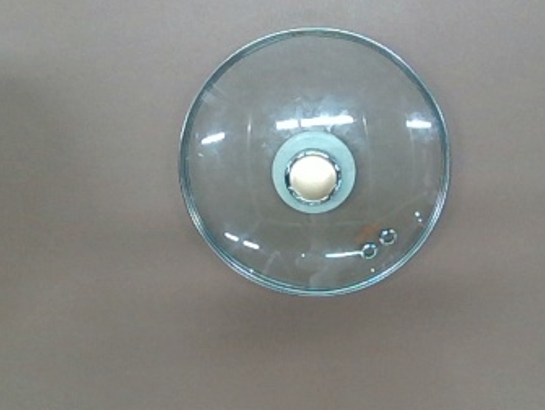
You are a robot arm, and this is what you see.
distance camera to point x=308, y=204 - 52.7cm
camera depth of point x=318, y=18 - 53.4cm
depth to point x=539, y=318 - 56.7cm
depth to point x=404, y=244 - 56.4cm
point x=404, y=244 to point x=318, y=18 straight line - 21.3cm
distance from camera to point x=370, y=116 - 54.6cm
